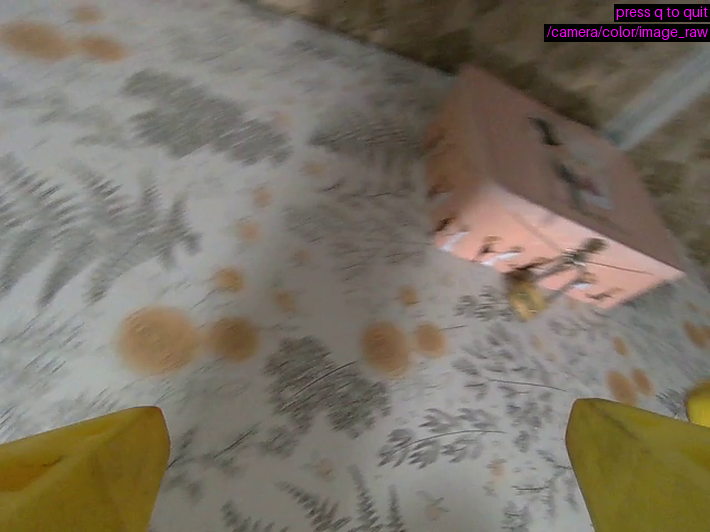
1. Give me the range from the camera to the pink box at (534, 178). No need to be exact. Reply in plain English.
It's about 362 mm away.
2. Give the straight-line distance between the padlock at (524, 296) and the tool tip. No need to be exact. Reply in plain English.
Something like 324 mm.
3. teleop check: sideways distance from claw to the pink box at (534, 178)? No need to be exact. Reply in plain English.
144 mm right or so.
